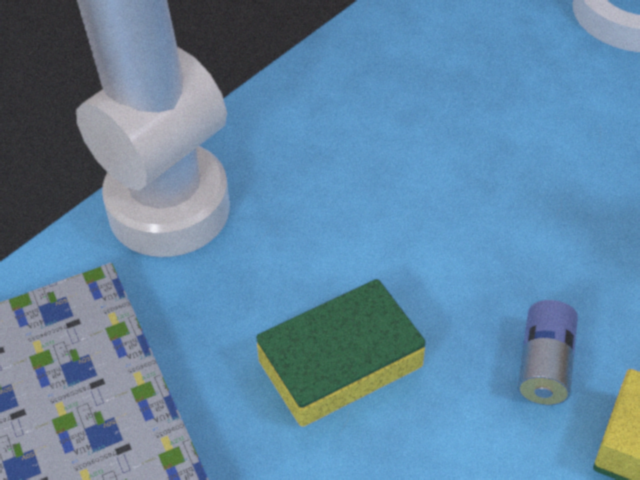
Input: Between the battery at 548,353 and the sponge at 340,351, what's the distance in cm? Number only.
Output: 13.2
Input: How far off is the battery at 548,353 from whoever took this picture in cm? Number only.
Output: 69.0
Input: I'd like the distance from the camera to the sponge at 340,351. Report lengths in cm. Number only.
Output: 69.7
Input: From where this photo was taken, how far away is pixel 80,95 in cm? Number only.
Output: 200.9
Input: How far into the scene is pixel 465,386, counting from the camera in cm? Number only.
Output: 71.4
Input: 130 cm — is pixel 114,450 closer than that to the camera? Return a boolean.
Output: true
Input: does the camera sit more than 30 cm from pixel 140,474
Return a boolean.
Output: true
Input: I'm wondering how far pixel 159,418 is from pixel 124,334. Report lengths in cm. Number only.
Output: 6.9
